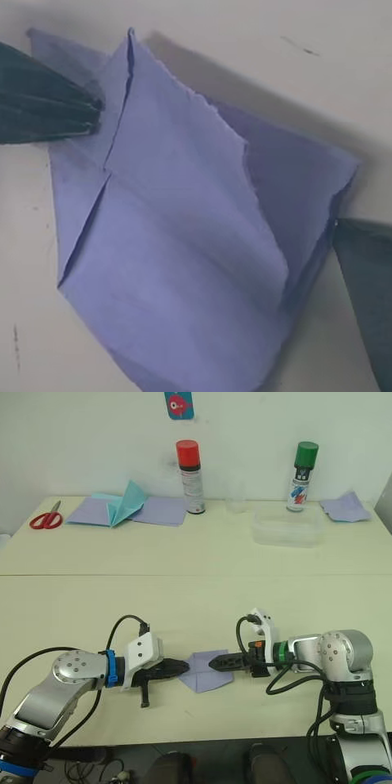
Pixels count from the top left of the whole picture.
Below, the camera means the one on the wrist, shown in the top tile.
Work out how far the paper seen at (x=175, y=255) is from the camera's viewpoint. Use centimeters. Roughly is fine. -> Depth: 13 cm.
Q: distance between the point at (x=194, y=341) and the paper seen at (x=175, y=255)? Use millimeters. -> It comes to 21 mm.
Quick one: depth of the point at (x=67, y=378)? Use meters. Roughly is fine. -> Roughly 0.17 m.
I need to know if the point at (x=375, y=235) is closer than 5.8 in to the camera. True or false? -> True
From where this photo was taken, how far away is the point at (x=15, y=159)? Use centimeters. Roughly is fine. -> Estimated at 21 cm.
